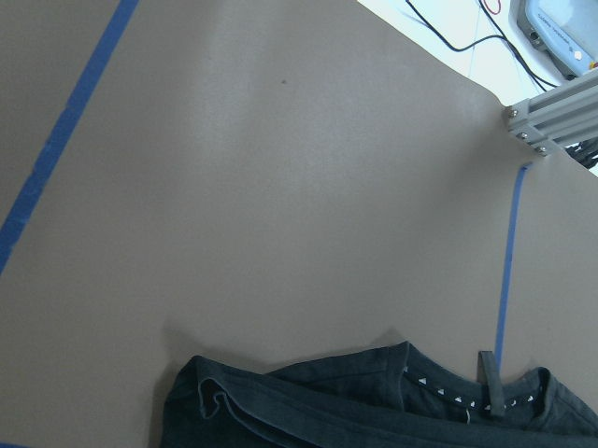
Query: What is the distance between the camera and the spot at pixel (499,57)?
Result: 709 mm
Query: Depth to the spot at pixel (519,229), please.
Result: 478 mm
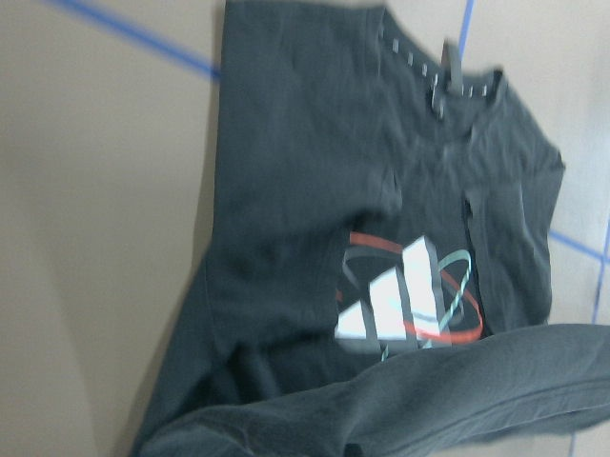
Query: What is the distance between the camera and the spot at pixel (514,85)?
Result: 527 mm
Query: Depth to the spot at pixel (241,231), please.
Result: 345 mm
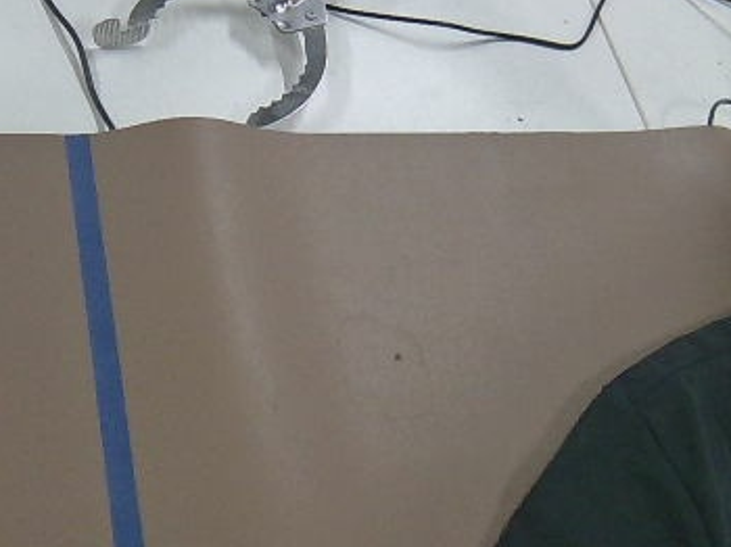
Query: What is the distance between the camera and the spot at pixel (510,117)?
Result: 658 mm
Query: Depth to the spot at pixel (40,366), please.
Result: 356 mm
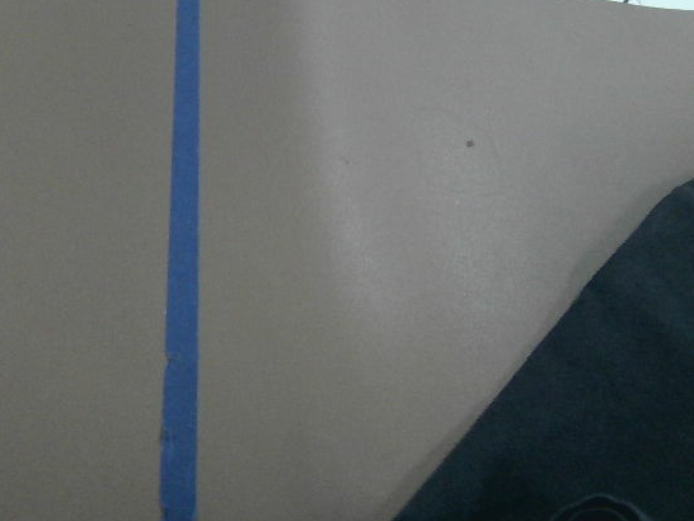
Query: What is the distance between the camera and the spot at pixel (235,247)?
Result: 208 mm
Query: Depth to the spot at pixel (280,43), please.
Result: 267 mm
